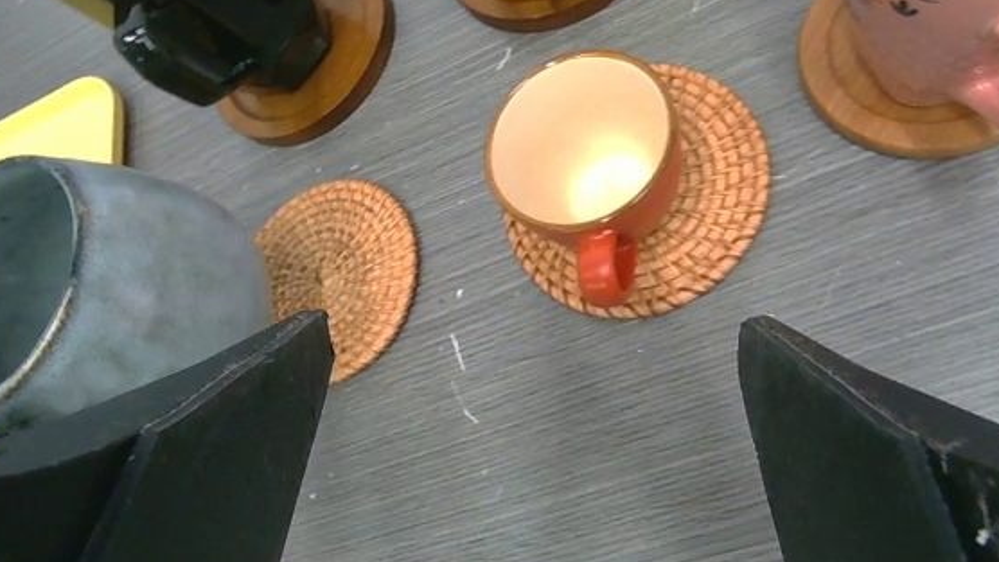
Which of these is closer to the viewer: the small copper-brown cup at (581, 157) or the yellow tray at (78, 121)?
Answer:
The small copper-brown cup is closer to the camera.
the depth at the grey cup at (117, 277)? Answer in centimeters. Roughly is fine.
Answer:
The grey cup at (117, 277) sits about 20 centimeters away.
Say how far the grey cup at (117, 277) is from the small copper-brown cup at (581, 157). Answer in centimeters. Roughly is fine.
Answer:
Straight line: 14 centimeters.
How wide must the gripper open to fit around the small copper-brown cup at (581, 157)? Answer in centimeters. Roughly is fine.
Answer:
Something like 6 centimeters.
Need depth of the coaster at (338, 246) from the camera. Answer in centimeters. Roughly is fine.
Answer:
The depth is 32 centimeters.
